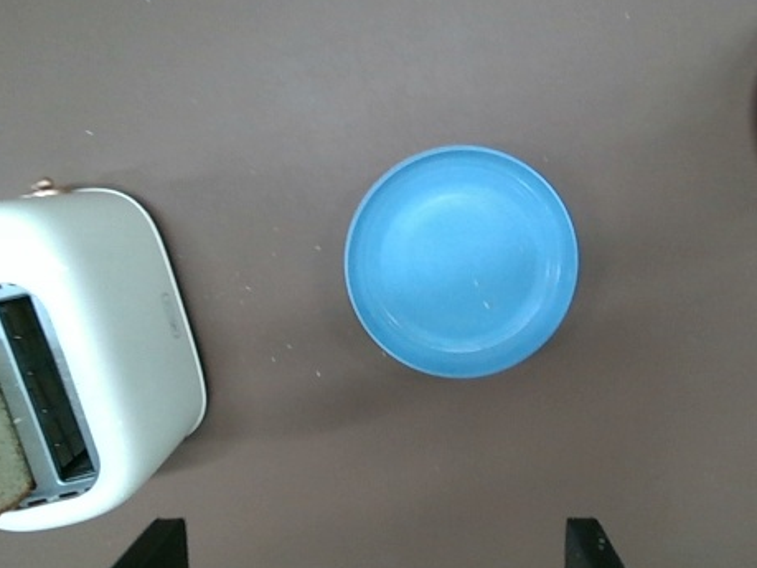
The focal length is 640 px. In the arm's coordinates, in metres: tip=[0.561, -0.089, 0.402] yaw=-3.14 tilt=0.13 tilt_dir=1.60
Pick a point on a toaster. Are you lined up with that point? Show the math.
Toaster: at (56, 274)
Going straight down, the gripper lands at: (405, 261)
Error right in the picture ~ -0.219 m
Error up in the picture ~ 0.022 m (measured in the arm's xy plane; from this camera angle, the point appears below the landing spot)
Picture right, in the arm's axes = (cos(yaw), sin(yaw)) = (cos(-3.14), sin(-3.14)) = (-1.000, -0.002)
Picture up, in the arm's axes = (-sin(yaw), cos(yaw)) = (0.002, -1.000)
Move = error right * picture right + error up * picture up = -0.219 * (-1.000, -0.002) + 0.022 * (0.002, -1.000) = (0.219, -0.022) m
New position = tip + move = (0.561, -0.089) + (0.219, -0.022) = (0.780, -0.111) m
Length of the move = sqrt(0.219**2 + (-0.022)**2) = 0.220 m
Lined up (within 0.02 m)? 0.220 >= 0.02, so no
